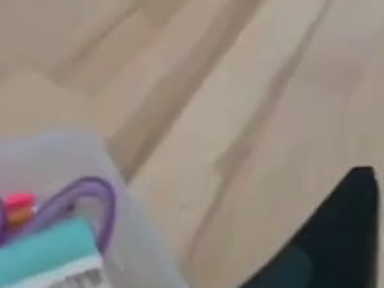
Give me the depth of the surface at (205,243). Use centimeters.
The camera is 31.7 cm from the surface at (205,243).

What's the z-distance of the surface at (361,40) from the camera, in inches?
Close to 17.7 in.

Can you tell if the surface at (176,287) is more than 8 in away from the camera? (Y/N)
Y

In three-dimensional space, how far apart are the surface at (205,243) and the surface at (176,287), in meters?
Around 0.041 m.

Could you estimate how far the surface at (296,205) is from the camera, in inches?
Looks like 13.4 in.

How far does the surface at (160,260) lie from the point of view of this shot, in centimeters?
29.8 cm from the camera.

